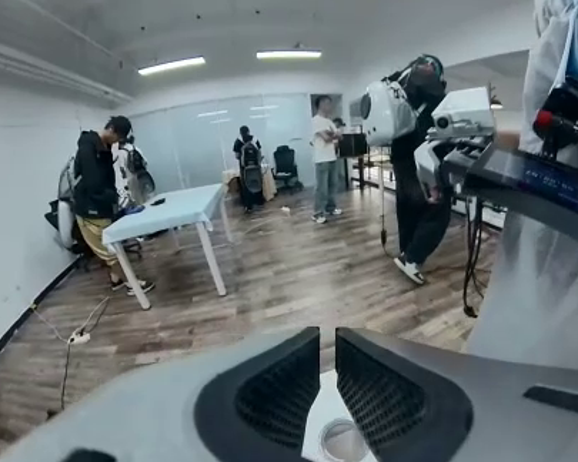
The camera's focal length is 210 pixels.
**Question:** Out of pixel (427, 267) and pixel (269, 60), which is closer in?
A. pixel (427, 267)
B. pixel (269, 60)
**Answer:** A. pixel (427, 267)

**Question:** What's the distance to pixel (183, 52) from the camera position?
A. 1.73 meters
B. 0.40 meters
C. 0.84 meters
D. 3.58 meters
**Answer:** D. 3.58 meters

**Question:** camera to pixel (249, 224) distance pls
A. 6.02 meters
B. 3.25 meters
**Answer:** B. 3.25 meters

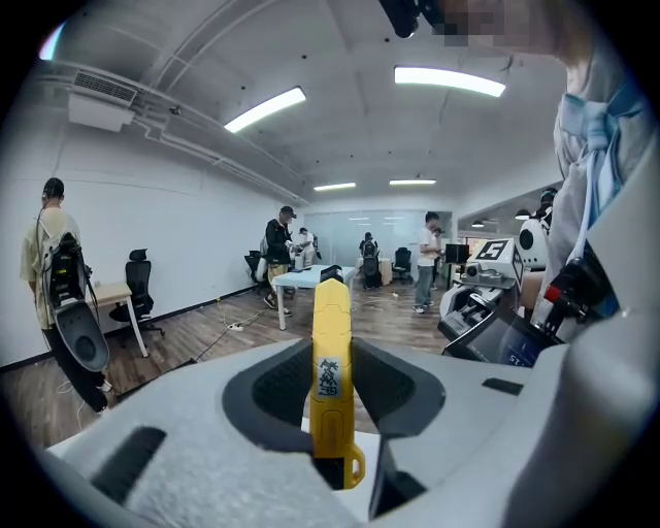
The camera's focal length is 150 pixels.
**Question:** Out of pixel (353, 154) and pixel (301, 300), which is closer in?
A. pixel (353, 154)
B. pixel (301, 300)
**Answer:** B. pixel (301, 300)

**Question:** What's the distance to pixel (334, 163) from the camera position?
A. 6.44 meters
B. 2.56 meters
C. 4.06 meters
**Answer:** C. 4.06 meters

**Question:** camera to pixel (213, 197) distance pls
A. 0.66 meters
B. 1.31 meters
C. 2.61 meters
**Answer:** C. 2.61 meters

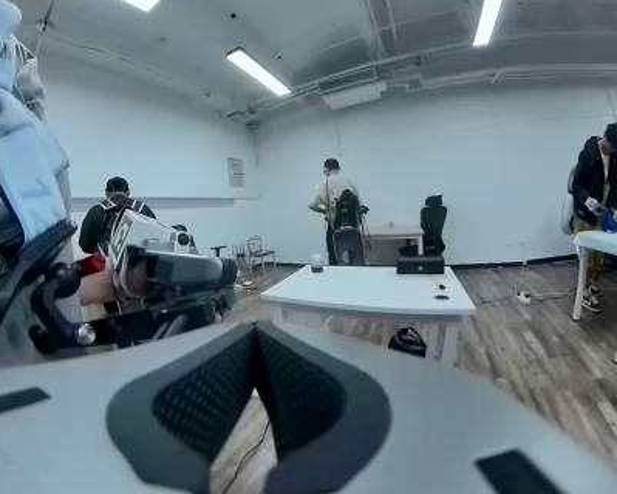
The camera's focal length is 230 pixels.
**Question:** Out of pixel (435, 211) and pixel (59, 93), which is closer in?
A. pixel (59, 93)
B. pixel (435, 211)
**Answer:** A. pixel (59, 93)

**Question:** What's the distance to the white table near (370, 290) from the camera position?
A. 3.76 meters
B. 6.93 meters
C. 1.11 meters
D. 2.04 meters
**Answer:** C. 1.11 meters

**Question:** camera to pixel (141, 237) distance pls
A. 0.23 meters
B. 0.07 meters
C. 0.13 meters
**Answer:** A. 0.23 meters

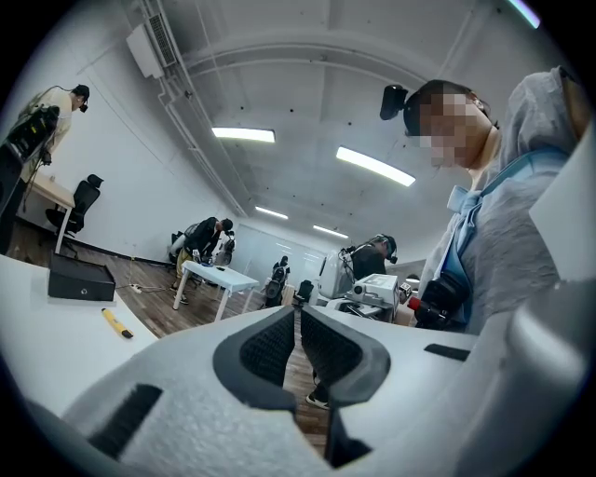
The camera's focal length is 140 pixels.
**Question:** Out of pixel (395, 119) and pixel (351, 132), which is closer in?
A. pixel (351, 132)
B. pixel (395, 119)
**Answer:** B. pixel (395, 119)

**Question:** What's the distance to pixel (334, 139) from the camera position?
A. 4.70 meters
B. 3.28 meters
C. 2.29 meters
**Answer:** C. 2.29 meters

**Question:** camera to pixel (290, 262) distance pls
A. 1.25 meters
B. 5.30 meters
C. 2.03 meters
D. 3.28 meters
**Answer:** B. 5.30 meters

